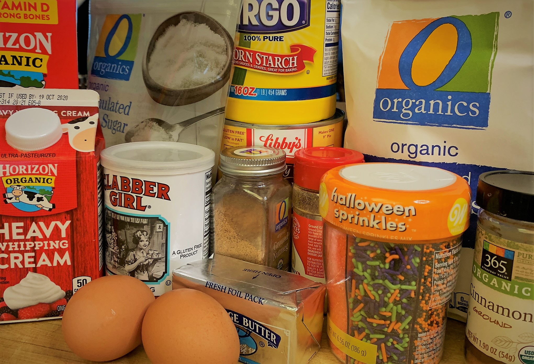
**how long is the thing, the orange cap at [395, 201]
(in millimetres) A rough figure will do. Answer in JSON.**
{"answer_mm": 69}

**need width of the brown egg at [189, 330]
(in millimetres) A rough figure will do. Answer in JSON.**
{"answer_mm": 44}

**Depth to the ground nutmeg spice jar at [310, 206], please. (in millimetres) A rough figure will do. Answer in JSON.**
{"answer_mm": 373}

